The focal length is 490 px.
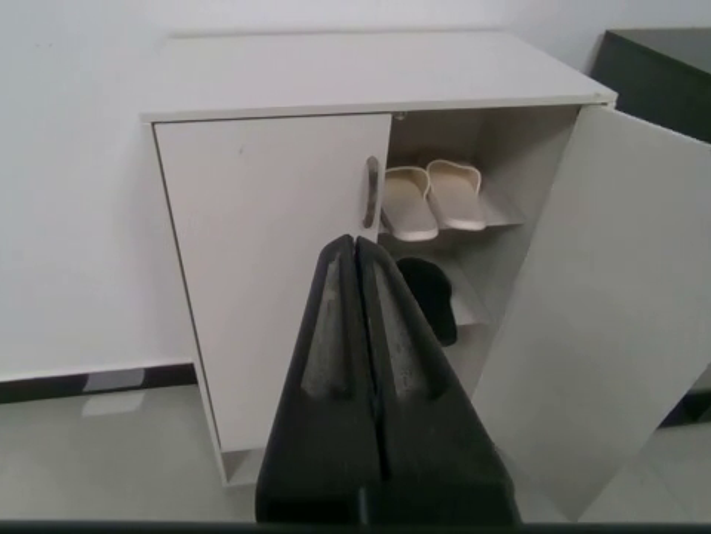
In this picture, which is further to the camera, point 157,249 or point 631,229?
point 157,249

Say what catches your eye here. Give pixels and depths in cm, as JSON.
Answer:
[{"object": "cabinet", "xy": [273, 223], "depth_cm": 56.9}]

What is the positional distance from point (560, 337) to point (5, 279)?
91.6cm

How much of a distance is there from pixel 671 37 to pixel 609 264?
0.42 m

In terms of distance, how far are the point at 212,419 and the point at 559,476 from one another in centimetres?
54.8

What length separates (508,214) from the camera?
72.5cm

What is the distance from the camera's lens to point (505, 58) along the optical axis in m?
0.65

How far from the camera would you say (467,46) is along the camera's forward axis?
687mm

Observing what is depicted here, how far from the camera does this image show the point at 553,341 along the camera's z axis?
0.71 m

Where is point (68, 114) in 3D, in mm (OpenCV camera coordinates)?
(-418, -222, 667)

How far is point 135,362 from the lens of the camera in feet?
3.26

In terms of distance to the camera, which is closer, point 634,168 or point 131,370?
point 634,168

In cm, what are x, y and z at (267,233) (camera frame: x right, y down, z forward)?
(-10.8, -4.0, 57.6)

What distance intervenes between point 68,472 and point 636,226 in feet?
3.38

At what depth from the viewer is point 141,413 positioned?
0.99 m

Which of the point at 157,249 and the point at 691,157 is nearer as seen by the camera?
the point at 691,157

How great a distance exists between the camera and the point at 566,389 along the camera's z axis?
701 mm

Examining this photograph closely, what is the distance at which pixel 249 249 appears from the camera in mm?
584
